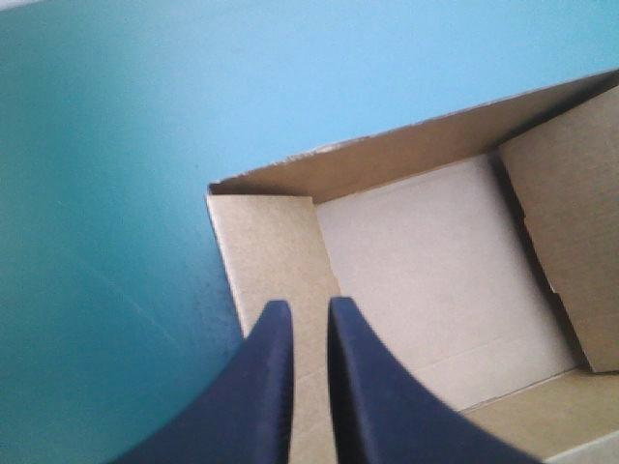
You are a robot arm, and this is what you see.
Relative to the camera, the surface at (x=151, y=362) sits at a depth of 13.7 in.
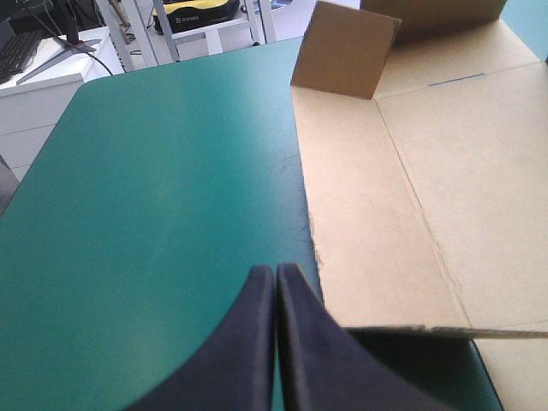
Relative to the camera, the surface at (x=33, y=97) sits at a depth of 54.6 in.
